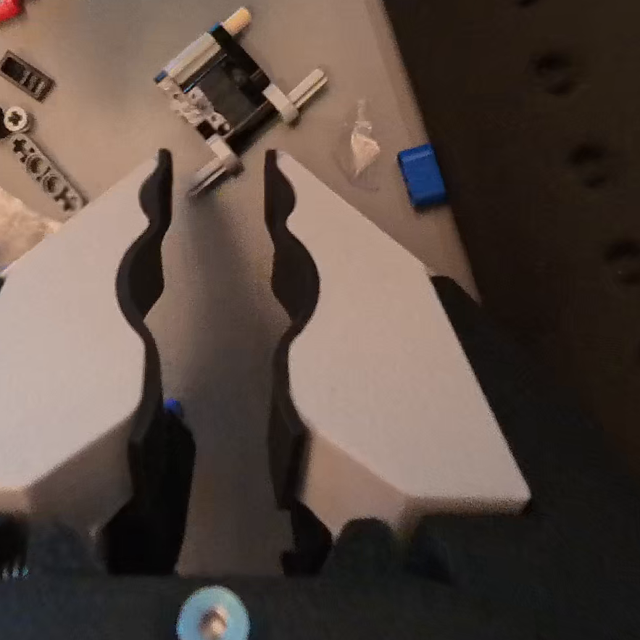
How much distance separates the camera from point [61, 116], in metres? approximately 0.156 m
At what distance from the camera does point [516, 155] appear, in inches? approximately 5.4 in
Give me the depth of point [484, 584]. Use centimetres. approximately 6.4 cm
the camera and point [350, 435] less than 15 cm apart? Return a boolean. true
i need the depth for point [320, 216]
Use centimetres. approximately 10.8 cm
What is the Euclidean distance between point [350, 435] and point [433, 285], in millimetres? approximately 33 mm
